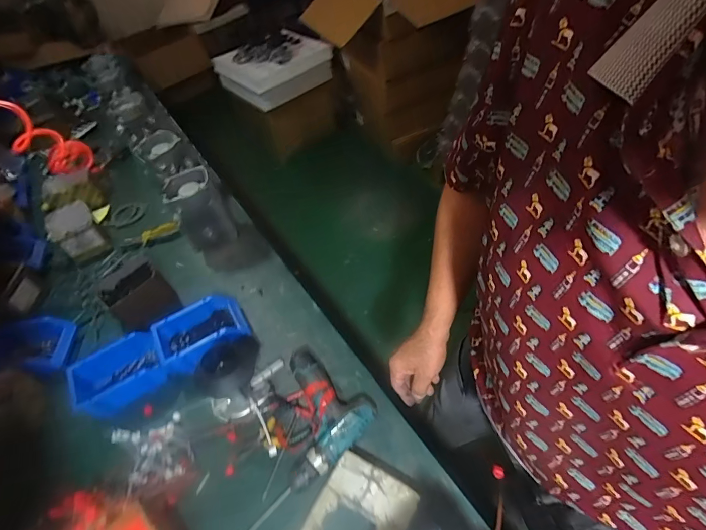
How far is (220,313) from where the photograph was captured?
0.866 m

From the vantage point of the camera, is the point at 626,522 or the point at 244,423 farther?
the point at 244,423

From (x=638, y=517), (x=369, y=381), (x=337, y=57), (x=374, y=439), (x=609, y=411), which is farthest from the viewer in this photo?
(x=337, y=57)

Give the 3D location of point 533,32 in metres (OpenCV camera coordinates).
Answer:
(0.107, -0.137, 0.221)

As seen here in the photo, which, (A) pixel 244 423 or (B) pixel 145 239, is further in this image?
(B) pixel 145 239

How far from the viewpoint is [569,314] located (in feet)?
0.792

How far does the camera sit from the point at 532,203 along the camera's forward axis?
0.810 feet

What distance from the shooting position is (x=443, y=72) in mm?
2014

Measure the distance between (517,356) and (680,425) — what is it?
0.362ft

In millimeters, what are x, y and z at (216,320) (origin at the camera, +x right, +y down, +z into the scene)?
(-328, 133, 896)

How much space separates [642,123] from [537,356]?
185 mm

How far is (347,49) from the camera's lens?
1.815 m

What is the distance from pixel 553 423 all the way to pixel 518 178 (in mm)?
206

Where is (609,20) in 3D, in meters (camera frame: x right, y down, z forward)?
(0.126, -0.120, 0.183)

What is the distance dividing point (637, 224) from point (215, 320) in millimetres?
862

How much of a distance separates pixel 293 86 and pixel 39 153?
1.399m

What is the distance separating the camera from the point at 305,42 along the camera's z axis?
230.5 centimetres

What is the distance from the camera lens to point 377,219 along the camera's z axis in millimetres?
2410

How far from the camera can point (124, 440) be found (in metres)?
0.736

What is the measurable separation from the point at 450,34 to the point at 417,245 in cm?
101.6

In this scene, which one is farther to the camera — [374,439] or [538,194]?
[374,439]

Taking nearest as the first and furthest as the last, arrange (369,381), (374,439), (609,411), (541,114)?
(541,114)
(609,411)
(374,439)
(369,381)

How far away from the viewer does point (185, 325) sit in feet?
2.847
